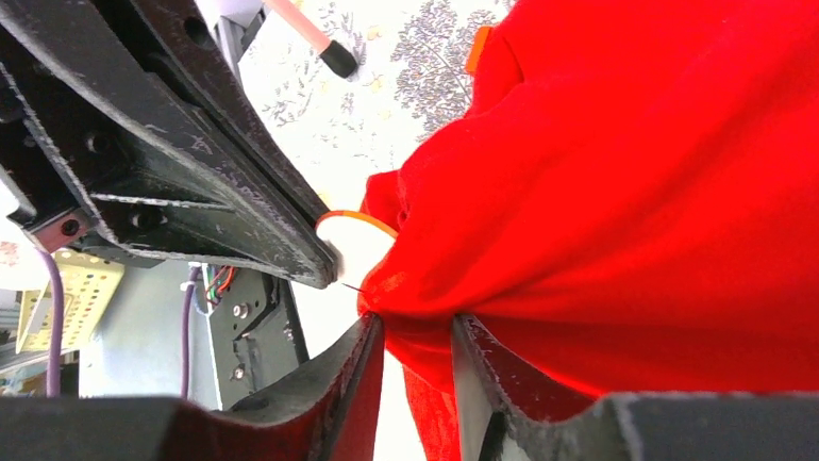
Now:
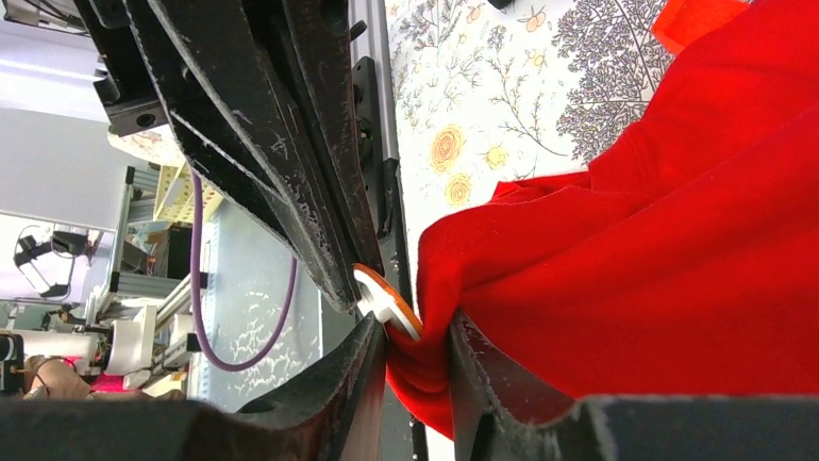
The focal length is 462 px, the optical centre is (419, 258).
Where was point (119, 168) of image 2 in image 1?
out of view
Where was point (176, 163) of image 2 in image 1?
[40, 285]
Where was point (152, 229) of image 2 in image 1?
[28, 374]
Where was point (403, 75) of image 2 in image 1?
hidden
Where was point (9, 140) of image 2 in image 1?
out of view
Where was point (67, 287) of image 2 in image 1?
out of view
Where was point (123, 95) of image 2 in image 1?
moved
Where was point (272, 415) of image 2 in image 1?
on the gripper
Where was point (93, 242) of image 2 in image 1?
out of view
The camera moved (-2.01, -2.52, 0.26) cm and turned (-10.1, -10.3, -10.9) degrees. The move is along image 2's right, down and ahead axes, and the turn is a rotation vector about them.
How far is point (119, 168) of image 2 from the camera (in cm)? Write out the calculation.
Match in image 1: out of view, so can't triangulate
Depth: about 205.5 cm
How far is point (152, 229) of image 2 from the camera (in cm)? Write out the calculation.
Match in image 1: (28, 374)
Lens distortion: small
Without the rotation = (28, 374) rotated by (10.1, 10.3, 10.9) degrees = (151, 224)
Parallax in y = 224 - 229 = -5 px, too small to triangulate
Depth: about 304.4 cm
